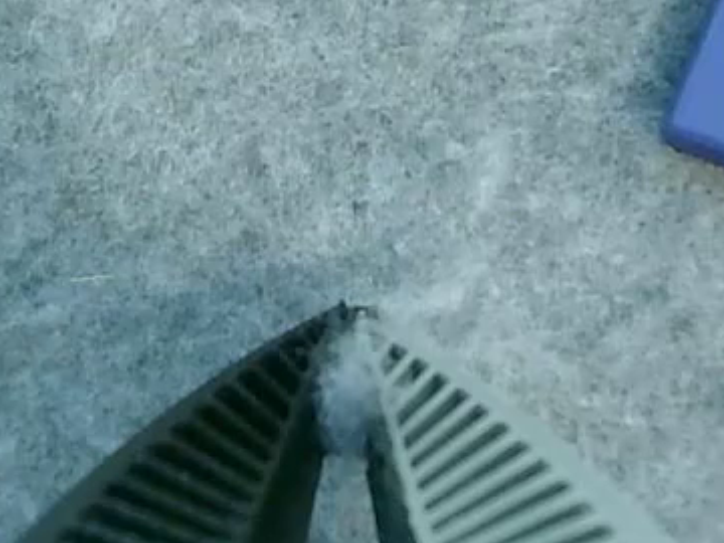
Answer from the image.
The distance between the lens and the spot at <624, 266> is 12.9 cm.
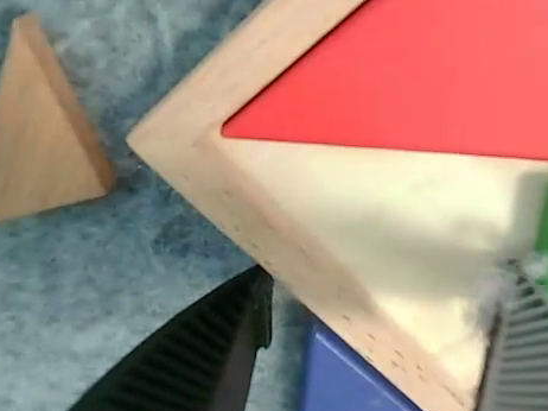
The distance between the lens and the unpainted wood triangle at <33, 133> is 10.0 cm.
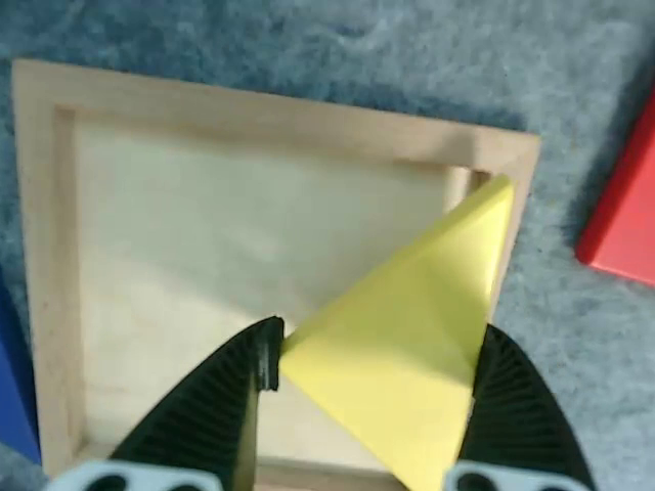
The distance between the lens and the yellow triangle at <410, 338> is 10.5 cm.
